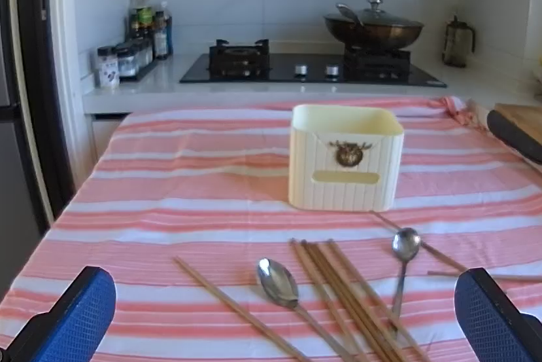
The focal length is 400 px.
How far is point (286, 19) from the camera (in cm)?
145.1
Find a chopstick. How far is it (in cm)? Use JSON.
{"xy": [303, 359], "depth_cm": 34.1}
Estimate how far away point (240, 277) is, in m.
0.450
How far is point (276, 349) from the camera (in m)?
0.353
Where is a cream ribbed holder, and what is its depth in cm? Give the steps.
Location: (346, 152)
Edges: (290, 155), (400, 161)
Size in the image = sqrt((400 - 290)^2 + (161 - 155)^2) = 110 px
Physical size ≈ 15.6 cm
Depth = focal length * physical size / size in the image = 400 * 15.6 / 110 = 56.7 cm
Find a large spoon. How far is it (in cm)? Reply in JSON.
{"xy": [278, 282], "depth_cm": 42.1}
